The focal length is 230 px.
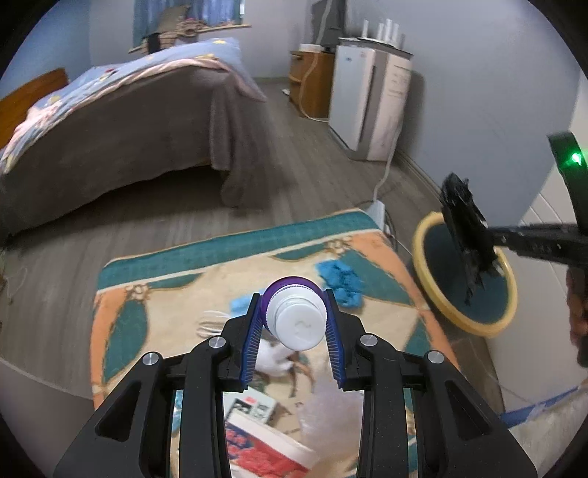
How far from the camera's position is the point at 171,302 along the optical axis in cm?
28.0

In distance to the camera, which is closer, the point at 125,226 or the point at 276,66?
the point at 125,226

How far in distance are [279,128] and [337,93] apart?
41.5cm

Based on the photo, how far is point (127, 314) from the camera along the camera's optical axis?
0.836 ft

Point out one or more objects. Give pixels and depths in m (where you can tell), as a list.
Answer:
- bed (110, 121)
- bin (422, 253): 0.316 m
- white cap (297, 323): 0.084 m
- bag (465, 228): 0.189 m
- patterned mat (154, 272): 0.300 m
- white appliance (367, 103): 0.811 m

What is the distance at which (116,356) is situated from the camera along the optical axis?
0.698 ft

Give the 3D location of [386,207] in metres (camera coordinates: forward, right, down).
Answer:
(0.809, 0.354, -0.135)

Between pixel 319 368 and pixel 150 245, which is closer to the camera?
pixel 319 368

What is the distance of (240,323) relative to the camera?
0.287 feet

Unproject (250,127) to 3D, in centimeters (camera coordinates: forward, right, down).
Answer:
(72.3, -15.8, -41.5)

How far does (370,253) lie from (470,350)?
477mm

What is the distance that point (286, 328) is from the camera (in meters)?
0.084

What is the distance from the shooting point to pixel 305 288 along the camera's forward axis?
0.099 meters

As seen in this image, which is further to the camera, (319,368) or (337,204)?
(337,204)

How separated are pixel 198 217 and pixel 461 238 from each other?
73.5 centimetres

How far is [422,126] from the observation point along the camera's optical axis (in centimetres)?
81.5

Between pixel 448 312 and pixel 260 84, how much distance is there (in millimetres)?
3053

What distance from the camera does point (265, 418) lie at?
0.600 feet
